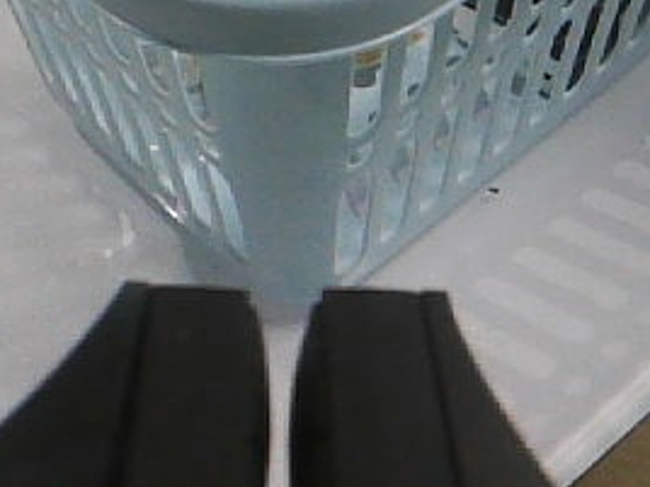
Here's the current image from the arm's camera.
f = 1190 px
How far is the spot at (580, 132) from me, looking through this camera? Its depth is about 46.8cm.
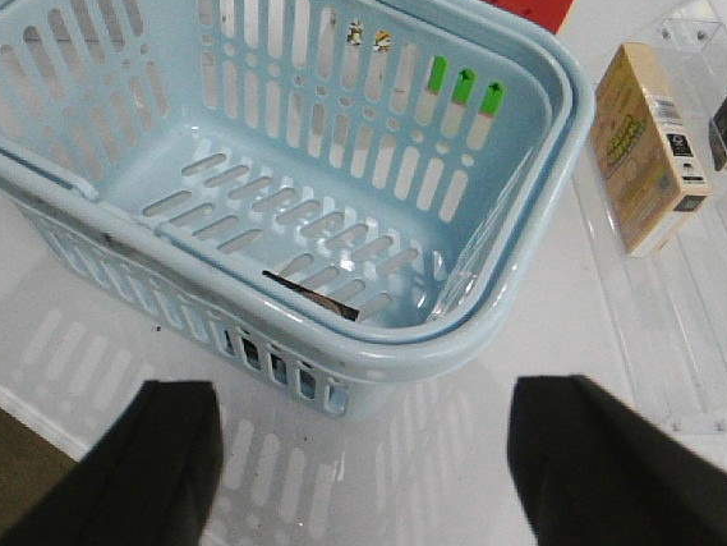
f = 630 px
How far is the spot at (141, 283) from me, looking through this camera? Its depth is about 37.7cm.
